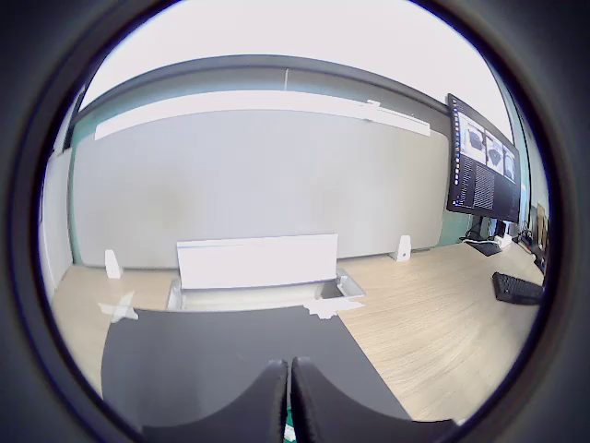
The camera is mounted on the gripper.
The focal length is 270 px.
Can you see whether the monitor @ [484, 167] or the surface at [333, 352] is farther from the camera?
Probably the monitor @ [484, 167].
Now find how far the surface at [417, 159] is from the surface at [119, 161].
Approximately 646 mm.
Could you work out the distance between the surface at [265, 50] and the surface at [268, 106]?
Somewhere around 145 mm.
